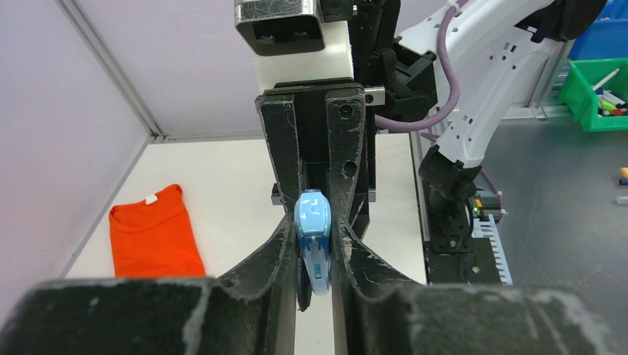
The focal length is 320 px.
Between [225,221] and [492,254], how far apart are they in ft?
1.66

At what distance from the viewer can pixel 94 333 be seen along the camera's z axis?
3.2 centimetres

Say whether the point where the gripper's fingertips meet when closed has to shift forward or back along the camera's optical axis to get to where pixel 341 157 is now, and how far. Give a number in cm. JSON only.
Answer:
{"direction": "forward", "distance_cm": 3.1}

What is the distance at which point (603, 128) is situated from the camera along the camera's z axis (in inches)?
26.25

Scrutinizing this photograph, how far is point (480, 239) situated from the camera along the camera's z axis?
560 mm

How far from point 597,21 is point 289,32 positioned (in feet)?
2.75

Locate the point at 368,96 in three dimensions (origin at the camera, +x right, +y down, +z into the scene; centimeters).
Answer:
(2.9, -4.8, 18.6)

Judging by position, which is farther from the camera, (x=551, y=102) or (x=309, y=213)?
(x=551, y=102)

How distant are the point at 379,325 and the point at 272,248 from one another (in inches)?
2.57

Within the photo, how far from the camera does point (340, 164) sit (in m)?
0.18

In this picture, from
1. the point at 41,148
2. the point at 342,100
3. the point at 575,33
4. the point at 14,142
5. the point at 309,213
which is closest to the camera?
the point at 309,213

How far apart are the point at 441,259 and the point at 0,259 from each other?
76.6cm

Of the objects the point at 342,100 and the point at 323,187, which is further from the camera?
the point at 323,187

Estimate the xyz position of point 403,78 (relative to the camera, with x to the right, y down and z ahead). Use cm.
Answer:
(7.5, -9.0, 28.5)

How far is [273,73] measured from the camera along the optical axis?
189 mm

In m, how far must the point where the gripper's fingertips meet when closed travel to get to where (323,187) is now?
0.07

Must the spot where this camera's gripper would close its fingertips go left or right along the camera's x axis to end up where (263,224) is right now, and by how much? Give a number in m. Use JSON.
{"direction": "left", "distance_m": 0.111}

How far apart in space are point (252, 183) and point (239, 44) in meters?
0.32

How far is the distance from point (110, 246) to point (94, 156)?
228mm

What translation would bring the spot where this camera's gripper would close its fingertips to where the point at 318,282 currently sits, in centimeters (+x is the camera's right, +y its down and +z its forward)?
(0.2, 3.2, 0.7)

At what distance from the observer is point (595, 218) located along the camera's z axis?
1.827 ft

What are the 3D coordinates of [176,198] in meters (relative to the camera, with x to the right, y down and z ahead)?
(-0.313, 0.044, 0.701)

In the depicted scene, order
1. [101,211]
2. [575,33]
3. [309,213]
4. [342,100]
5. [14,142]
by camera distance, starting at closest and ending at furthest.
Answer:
[309,213], [342,100], [575,33], [14,142], [101,211]

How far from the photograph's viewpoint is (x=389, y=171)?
69.6 centimetres

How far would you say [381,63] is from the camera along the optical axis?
0.27 m

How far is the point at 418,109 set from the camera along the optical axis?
29.2cm
